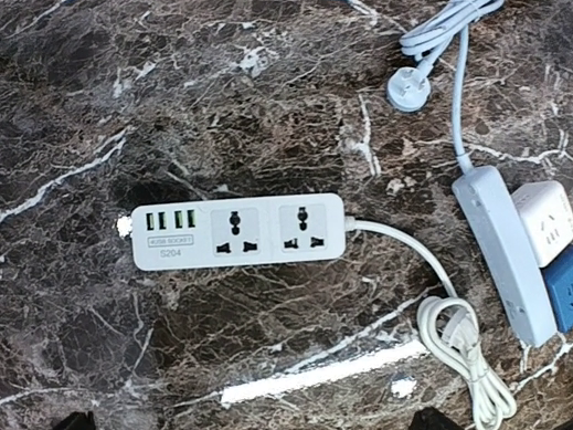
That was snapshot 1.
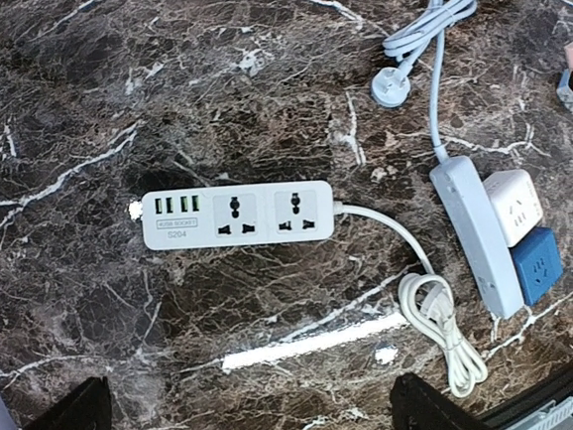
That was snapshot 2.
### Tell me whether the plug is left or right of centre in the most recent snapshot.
right

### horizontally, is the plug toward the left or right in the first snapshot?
right

